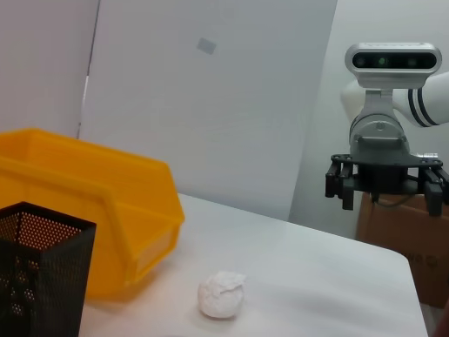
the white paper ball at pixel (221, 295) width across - 5 cm
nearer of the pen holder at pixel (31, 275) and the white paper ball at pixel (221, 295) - the pen holder
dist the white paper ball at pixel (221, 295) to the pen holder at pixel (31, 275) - 21 cm
